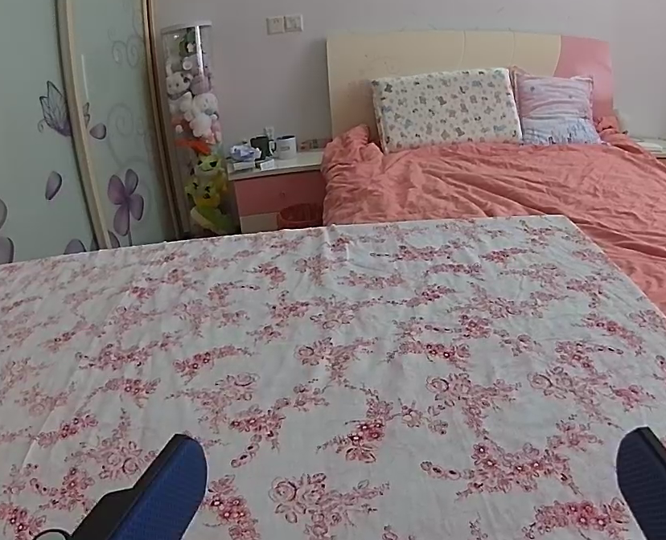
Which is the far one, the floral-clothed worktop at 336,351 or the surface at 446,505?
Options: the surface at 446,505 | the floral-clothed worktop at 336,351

the floral-clothed worktop at 336,351

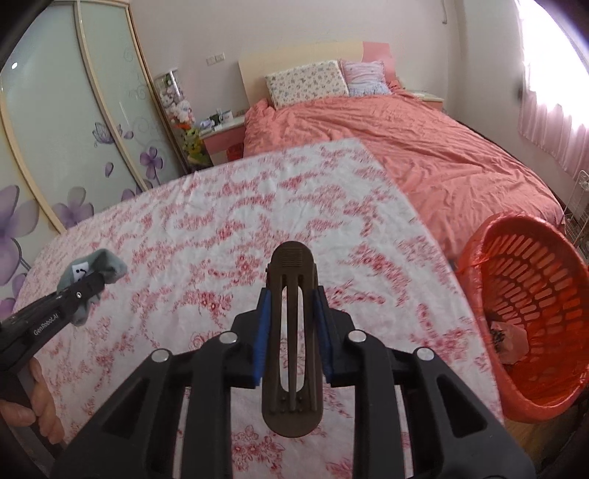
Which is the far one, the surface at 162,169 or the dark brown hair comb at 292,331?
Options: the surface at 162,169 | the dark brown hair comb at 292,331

the surface at 162,169

